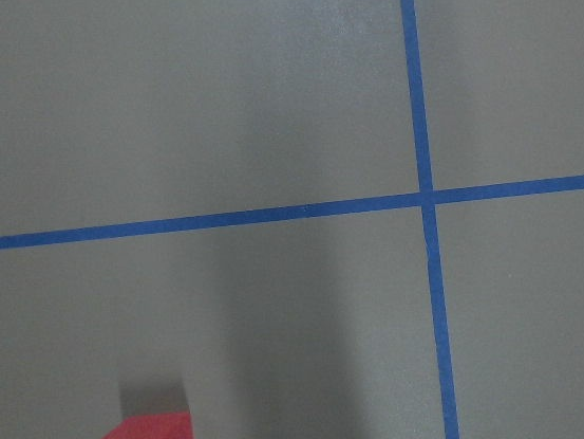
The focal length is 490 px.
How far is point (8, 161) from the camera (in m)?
0.39
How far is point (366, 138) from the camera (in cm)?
37.0
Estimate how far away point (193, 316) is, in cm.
37.8
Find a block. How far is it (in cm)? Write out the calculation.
Pixel: (163, 434)
Endpoints: (109, 433), (191, 433)
Span in the image = 191 − 109 = 82 px
Actual span ≈ 5.7 cm
Depth = focal length × actual span ÷ span in the image = 490 × 5.7 ÷ 82 = 34.1 cm
